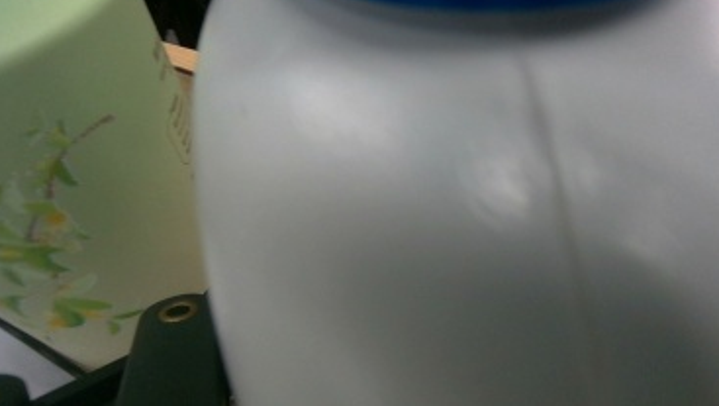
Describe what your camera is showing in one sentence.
A blurry, pale grey-white plastic container with a blue part at its top fills most of the view, with a light green container decorated with leaves and flowers on the left and a dark piece with a metal-ringed hole at the bottom left.
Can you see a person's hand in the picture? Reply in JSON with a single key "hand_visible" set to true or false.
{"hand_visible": false}
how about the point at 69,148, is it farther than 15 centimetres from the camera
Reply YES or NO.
NO.
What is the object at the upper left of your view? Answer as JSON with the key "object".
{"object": "light green container with a leaf and flower design"}
